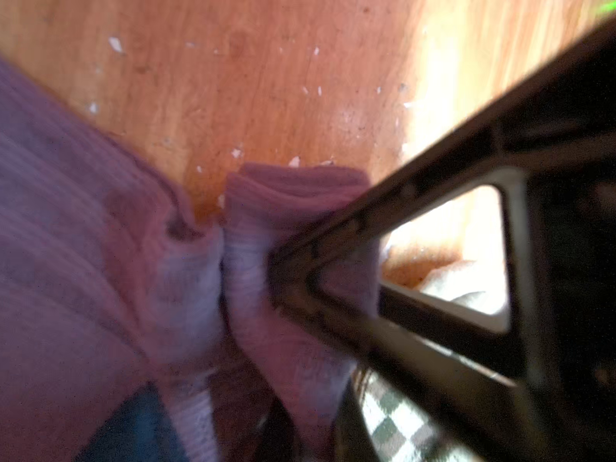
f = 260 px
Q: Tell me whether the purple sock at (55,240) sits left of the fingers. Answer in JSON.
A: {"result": true}
